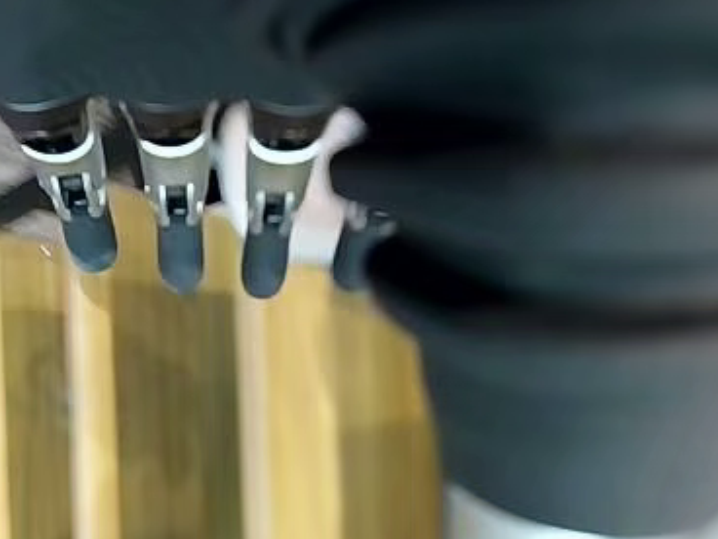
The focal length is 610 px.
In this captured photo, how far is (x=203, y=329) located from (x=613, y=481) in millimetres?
550

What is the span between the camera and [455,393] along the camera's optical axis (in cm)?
6.3

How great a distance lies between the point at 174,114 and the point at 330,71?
6.9 centimetres

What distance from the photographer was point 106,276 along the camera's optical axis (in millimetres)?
487

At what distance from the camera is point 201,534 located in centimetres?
52.5

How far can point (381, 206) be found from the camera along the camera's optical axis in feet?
0.220

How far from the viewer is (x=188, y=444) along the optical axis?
53.0cm

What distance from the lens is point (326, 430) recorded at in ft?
1.364

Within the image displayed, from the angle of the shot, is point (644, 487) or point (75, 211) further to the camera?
point (75, 211)

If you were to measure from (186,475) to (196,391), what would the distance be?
0.261 ft

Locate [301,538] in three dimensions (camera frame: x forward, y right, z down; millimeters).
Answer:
(371, -36, 174)

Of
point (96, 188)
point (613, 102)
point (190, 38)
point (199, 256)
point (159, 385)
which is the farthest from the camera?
point (159, 385)

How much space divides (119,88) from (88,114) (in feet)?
0.122

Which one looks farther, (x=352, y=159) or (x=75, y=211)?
(x=75, y=211)

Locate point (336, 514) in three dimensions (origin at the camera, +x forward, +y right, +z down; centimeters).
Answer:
(40.9, -1.4, 17.2)

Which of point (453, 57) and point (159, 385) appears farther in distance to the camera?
point (159, 385)

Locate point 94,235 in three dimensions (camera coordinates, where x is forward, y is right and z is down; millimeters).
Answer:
(164, -73, -10)

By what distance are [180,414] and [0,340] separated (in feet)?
0.715

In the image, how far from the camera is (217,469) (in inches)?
21.91

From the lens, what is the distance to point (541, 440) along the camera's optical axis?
0.055 meters

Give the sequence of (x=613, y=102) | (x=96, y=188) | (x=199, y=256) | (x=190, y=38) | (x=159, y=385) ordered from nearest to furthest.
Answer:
1. (x=613, y=102)
2. (x=190, y=38)
3. (x=96, y=188)
4. (x=199, y=256)
5. (x=159, y=385)

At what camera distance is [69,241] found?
16.2cm

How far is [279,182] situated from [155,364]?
41.9cm
